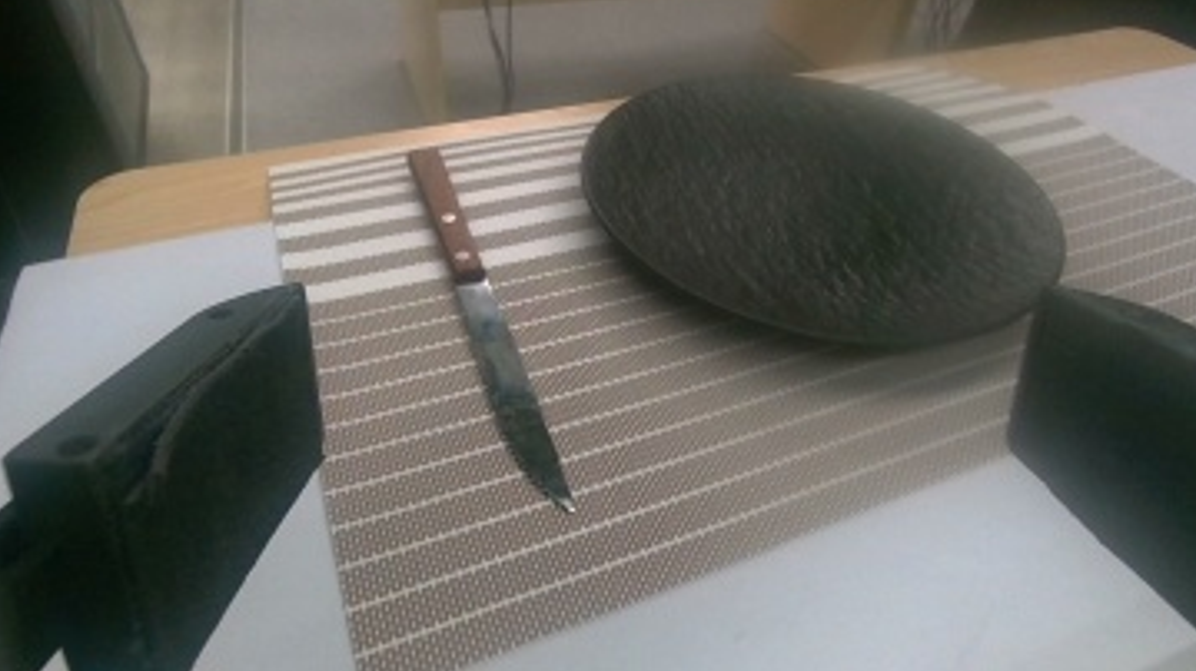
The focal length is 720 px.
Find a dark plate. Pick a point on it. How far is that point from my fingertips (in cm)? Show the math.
Where the fingertips would meet: at (649, 347), depth ≈ 11.4 cm
Dark plate: at (822, 200), depth ≈ 33.9 cm
Forward = object depth − fingertip depth = 33.9 − 11.4 = 22.5 cm
Right of the fingertips ≈ 10.0 cm
Down from the fingertips ≈ -5.4 cm
Distance = √(forward² + right² + down²) = √(22.5² + 10.0² + (-5.4)²) = 25.2 cm
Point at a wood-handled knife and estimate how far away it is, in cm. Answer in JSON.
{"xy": [490, 320], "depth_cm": 27.3}
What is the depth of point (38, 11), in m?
1.04
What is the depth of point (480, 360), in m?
0.26
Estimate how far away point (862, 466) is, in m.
0.24
